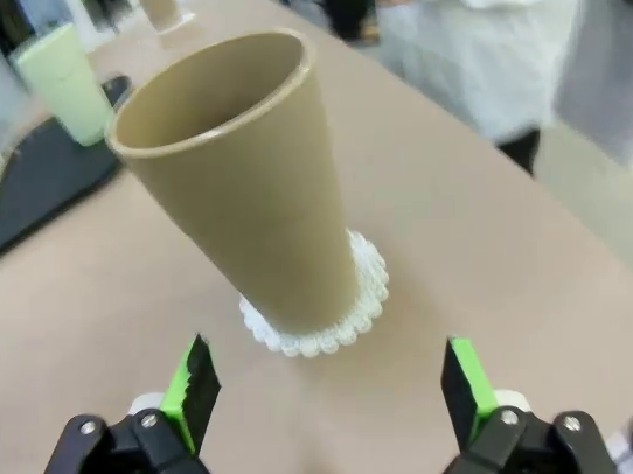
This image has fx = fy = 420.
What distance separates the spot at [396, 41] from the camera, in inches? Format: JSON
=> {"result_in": 26.8}
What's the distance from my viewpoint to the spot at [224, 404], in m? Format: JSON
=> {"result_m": 0.239}
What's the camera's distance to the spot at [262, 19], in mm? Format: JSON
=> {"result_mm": 653}
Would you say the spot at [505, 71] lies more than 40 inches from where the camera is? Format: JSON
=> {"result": false}
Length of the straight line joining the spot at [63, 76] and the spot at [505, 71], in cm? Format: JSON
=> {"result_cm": 61.7}
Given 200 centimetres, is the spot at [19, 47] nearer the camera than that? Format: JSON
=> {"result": false}
